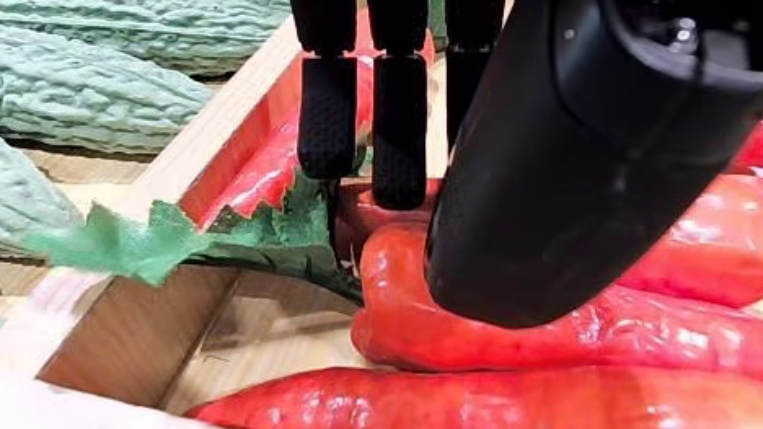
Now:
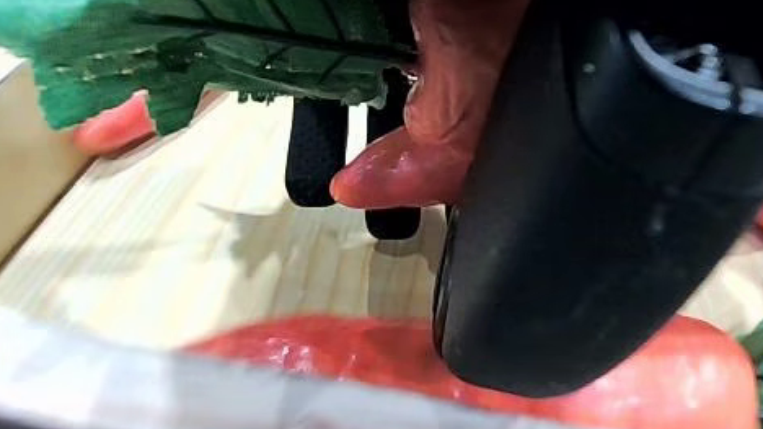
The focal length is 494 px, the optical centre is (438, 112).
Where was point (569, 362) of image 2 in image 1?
on the gripper
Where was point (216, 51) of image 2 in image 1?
moved
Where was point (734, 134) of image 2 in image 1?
on the gripper
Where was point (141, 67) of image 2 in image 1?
moved
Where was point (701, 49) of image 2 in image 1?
on the gripper
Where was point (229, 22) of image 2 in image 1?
moved
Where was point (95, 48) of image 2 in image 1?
moved
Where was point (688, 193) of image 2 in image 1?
on the gripper
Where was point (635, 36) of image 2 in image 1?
on the gripper
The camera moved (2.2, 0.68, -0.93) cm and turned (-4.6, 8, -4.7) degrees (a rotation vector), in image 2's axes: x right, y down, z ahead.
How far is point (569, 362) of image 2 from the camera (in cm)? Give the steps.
Match in image 1: it moves with the camera, so can't triangulate
Depth by eye ~ 7.0 cm
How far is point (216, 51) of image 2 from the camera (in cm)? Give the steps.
Match in image 1: it moved, so can't triangulate
Depth by eye ~ 8.0 cm
